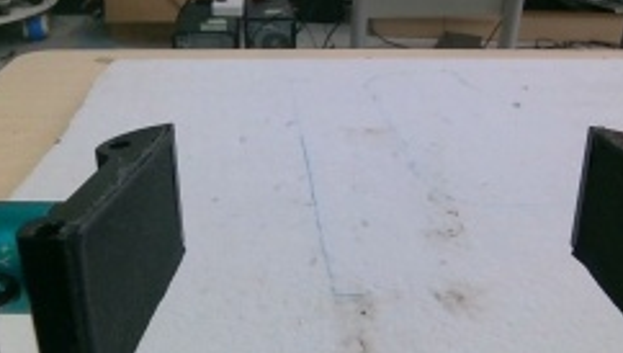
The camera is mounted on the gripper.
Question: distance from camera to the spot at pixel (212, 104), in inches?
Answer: 13.8 in.

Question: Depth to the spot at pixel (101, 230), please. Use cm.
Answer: Around 7.3 cm.

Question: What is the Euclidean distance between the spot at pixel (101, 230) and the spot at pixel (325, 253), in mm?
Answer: Roughly 158 mm in a straight line.

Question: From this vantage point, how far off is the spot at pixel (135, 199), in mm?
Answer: I'd estimate 83 mm.

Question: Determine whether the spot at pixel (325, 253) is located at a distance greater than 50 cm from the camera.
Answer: no

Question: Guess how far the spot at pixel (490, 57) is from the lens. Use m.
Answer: Estimated at 0.448 m.

